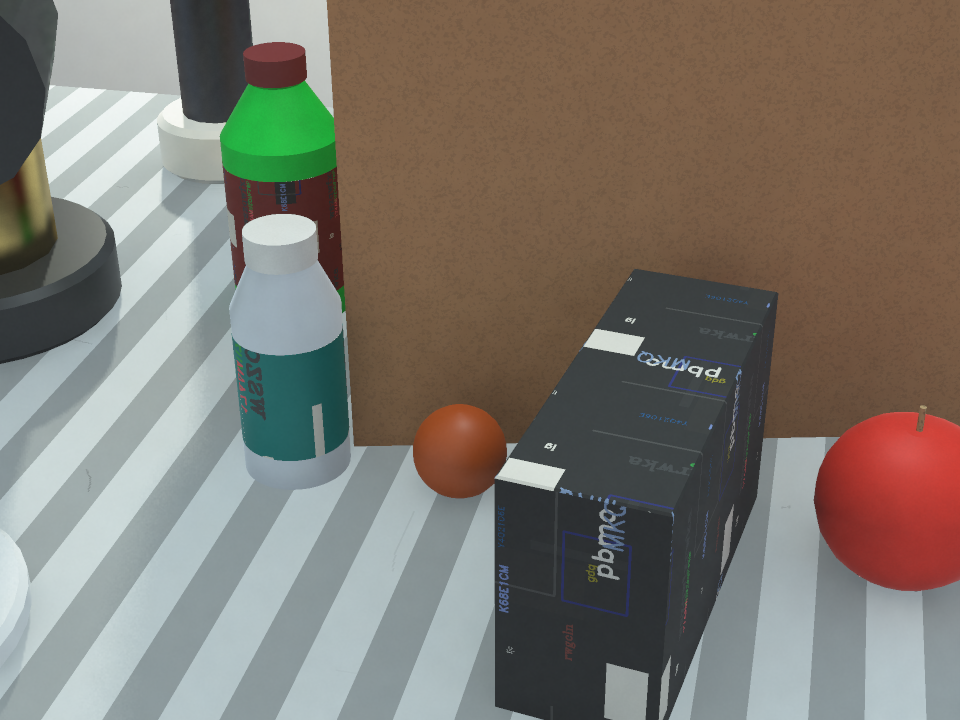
Seen from the camera, the ball at x=459, y=451 lies at a depth of 60.6cm.
The segment joining the bottle at x=289, y=358 and pixel x=736, y=33 has a length of 21.9cm.
The camera depth at pixel x=544, y=315 is 63.5cm.
Between the bottle at x=289, y=358 and pixel x=607, y=493, the more distant from the lens is the bottle at x=289, y=358.
The direct distance between the ball at x=459, y=451 and the box at x=630, y=501 works out to 15.7cm.
